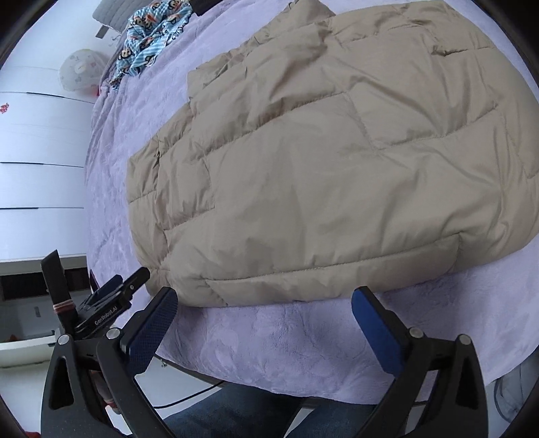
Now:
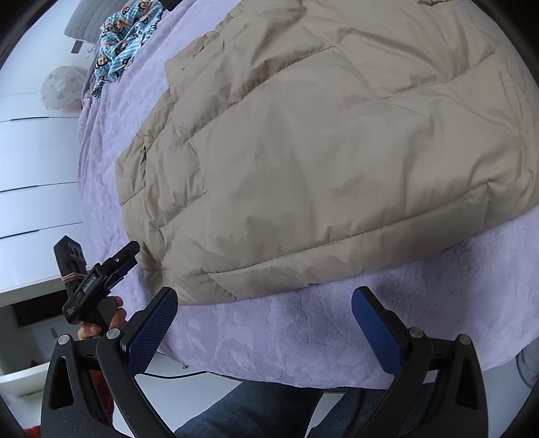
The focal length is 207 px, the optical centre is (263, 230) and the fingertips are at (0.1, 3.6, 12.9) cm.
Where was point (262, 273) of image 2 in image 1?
[254, 286]
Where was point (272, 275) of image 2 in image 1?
[262, 288]
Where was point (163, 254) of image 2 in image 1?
[164, 255]
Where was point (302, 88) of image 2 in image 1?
[310, 130]
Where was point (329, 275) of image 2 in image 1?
[312, 295]
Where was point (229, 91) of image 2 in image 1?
[246, 119]
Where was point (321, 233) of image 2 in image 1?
[308, 259]
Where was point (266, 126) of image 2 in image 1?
[274, 160]
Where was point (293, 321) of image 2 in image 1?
[276, 331]
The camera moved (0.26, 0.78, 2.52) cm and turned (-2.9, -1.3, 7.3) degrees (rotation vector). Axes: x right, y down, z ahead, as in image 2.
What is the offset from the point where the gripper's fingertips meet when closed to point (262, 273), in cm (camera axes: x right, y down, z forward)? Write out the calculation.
Match in image 1: (254, 286)
Lens distortion: small
Corrected for the turn = (254, 286) rotated by (2.9, 1.3, -7.3) degrees = (265, 275)
Parallax in x = 265 - 262 = 3 px, too small to triangulate
Depth by eye ≈ 16.5 cm
Right of the camera = (x - centre x) × depth / focal length = (262 - 263) × 16.5 / 207 = -0.1 cm
Down from the camera = (y - centre y) × depth / focal length = (273 - 230) × 16.5 / 207 = 3.4 cm
From the fingertips = (right, down, depth) - fingertips = (-0.1, 3.4, 16.5) - (0.1, 3.6, 12.9) = (-0.2, -0.2, 3.6) cm
Would closing now pinch that exact spot? no
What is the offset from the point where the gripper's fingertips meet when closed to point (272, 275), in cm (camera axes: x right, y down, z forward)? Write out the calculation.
Match in image 1: (262, 288)
Lens distortion: small
Corrected for the turn = (262, 288) rotated by (2.9, 1.3, -7.3) degrees = (273, 276)
Parallax in x = 273 - 272 = 1 px, too small to triangulate
Depth by eye ≈ 16.1 cm
Right of the camera = (x - centre x) × depth / focal length = (272 - 263) × 16.1 / 207 = 0.7 cm
Down from the camera = (y - centre y) × depth / focal length = (275 - 230) × 16.1 / 207 = 3.5 cm
From the fingertips = (right, down, depth) - fingertips = (0.7, 3.5, 16.1) - (0.1, 3.6, 12.9) = (0.6, -0.1, 3.2) cm
Would closing now pinch that exact spot? no
